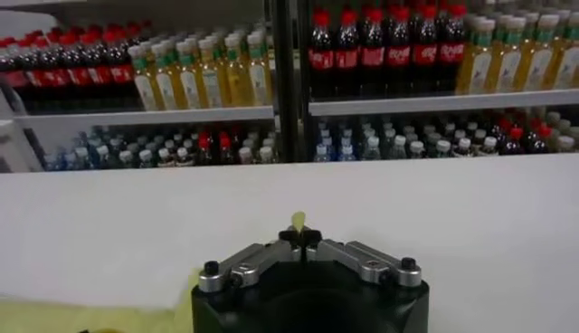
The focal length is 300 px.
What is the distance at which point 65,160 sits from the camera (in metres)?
1.066

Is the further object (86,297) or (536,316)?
(86,297)

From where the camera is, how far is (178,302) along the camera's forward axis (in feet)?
0.786

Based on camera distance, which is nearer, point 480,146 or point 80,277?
point 80,277

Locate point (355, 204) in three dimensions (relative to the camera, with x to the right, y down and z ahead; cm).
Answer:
(7.1, 4.1, 33.5)

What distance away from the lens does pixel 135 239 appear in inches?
12.18

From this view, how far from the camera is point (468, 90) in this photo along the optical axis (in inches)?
32.89

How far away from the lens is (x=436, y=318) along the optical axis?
8.42 inches

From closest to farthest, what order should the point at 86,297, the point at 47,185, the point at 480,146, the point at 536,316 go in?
1. the point at 536,316
2. the point at 86,297
3. the point at 47,185
4. the point at 480,146

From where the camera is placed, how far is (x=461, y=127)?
0.998 meters

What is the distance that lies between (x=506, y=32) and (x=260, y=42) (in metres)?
0.653

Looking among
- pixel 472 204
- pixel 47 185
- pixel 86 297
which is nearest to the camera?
pixel 86 297

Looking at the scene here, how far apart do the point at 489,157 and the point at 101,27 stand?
3.937 feet

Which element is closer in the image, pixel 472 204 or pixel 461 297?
pixel 461 297

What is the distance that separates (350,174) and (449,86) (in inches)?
25.26

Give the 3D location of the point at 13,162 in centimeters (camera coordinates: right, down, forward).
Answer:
(-71.9, -1.4, 75.6)

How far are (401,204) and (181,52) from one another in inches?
31.14

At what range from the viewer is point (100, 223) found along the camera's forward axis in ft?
1.105

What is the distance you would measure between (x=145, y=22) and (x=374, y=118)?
2.935 ft

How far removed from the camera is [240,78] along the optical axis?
2.895 feet

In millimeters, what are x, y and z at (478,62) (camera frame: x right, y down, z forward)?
(503, -285, 798)

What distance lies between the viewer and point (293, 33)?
0.722 m

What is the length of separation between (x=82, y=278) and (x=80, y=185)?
0.196m
